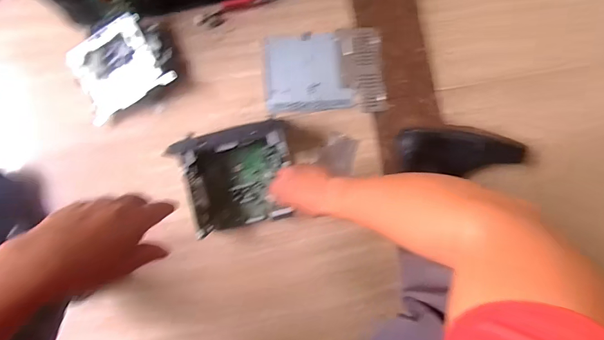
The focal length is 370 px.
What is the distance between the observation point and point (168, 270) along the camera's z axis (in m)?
0.658

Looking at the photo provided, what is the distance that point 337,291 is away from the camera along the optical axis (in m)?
0.738

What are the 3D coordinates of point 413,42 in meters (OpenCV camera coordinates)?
(0.230, -0.262, 0.762)

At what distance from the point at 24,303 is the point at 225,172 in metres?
0.434

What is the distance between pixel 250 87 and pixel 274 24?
14.2 cm

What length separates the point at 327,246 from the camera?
0.742m

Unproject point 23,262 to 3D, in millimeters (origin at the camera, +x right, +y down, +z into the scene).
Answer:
(-207, 69, 276)

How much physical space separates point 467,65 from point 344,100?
0.270m

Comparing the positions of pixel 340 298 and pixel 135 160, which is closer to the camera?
pixel 135 160

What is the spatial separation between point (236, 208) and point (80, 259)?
1.358 feet

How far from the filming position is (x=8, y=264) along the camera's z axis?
0.891ft

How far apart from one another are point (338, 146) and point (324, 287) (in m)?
0.282

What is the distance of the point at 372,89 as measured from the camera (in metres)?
0.762

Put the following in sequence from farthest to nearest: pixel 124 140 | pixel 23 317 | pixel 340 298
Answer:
pixel 340 298
pixel 124 140
pixel 23 317

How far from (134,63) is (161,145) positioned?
6.50 inches

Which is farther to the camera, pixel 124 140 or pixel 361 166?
pixel 361 166

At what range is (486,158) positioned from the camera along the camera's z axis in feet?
2.375

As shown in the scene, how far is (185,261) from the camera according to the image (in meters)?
0.674

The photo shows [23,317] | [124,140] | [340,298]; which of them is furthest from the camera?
[340,298]

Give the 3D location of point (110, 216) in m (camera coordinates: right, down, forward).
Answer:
(-0.170, 0.041, 0.328)

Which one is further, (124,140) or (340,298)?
(340,298)

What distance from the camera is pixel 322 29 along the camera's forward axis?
79.9 cm

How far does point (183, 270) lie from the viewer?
67.1 cm
